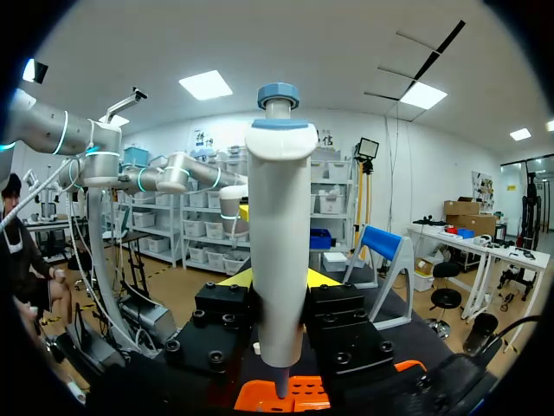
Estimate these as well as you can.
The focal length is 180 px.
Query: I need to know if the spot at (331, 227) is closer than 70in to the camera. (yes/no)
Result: No.
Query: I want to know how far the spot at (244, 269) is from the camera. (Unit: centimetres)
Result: ~87.5cm.
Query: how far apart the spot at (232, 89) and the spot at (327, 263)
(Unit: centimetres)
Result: ~248.7cm.
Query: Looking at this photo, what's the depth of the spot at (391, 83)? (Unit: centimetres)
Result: ~165.6cm.
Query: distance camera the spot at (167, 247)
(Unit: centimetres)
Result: ~276.4cm.
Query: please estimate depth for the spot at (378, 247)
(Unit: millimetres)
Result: ~487mm.
